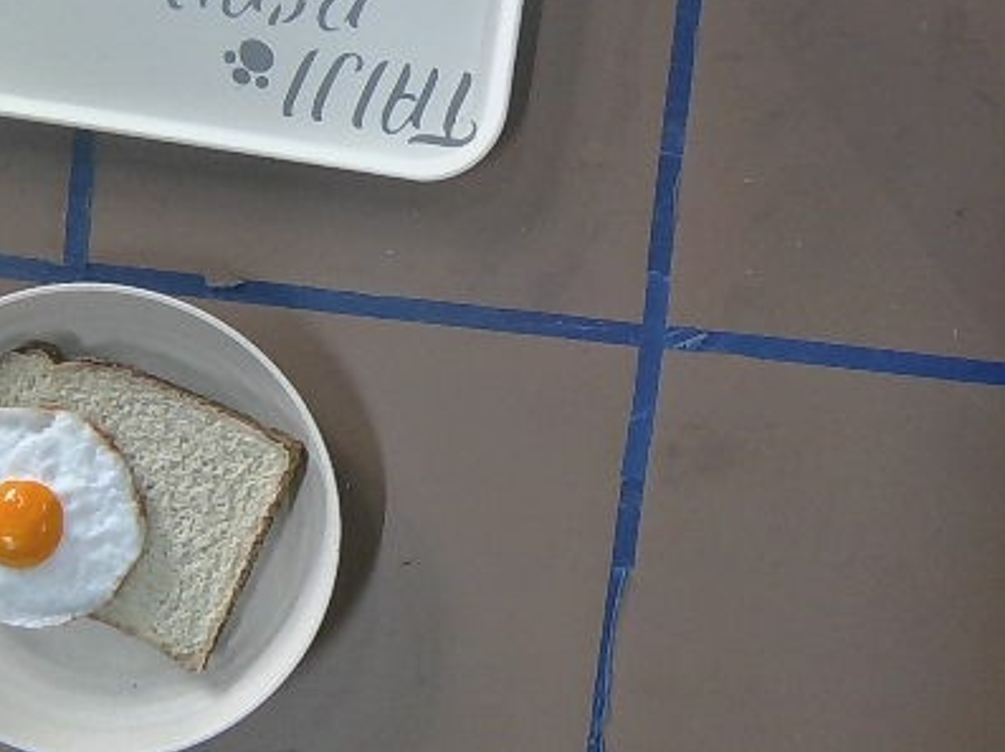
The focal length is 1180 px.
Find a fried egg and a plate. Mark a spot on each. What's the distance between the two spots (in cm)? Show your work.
Fried egg: at (24, 512), depth ≈ 47.4 cm
Plate: at (82, 692), depth ≈ 50.8 cm
Offset in the image plane ≈ 8.3 cm
Depth offset = 50.8 − 47.4 = 3.4 cm
Total distance = √(offset in the image plane² + depth offset²) = √(8.3² + 3.4²) = 9.0 cm
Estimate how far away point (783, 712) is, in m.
0.519
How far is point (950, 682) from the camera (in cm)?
52.0
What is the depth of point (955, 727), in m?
0.522
